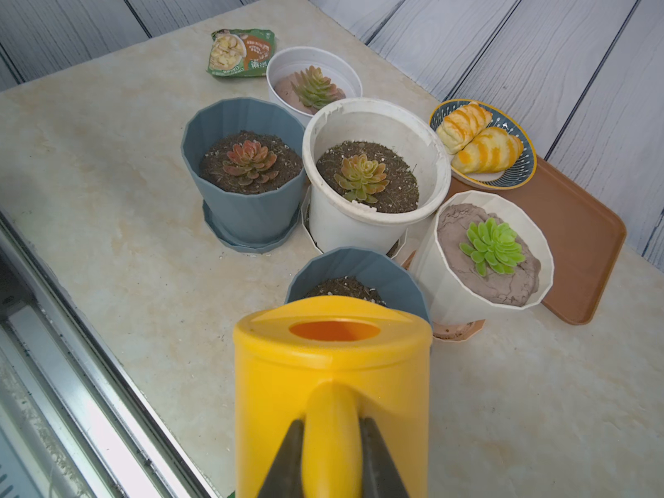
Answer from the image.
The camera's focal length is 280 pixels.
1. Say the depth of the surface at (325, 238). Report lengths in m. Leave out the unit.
0.361
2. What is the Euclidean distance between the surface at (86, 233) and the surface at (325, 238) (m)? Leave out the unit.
0.314
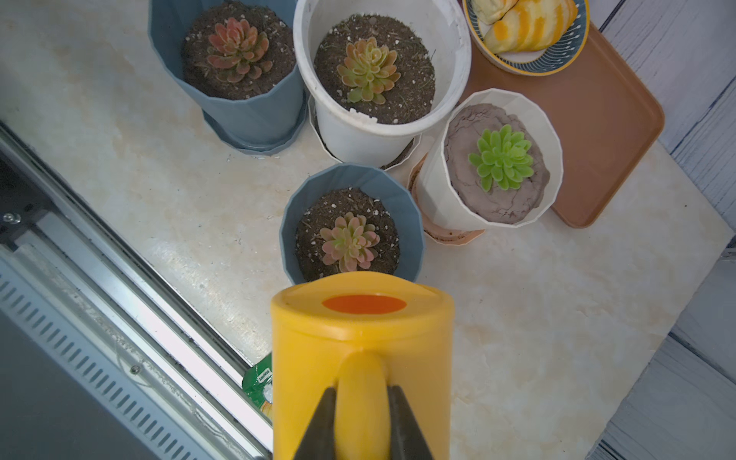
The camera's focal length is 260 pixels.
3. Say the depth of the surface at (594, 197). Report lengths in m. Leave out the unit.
0.419
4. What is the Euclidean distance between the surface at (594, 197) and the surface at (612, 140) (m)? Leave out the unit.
0.097
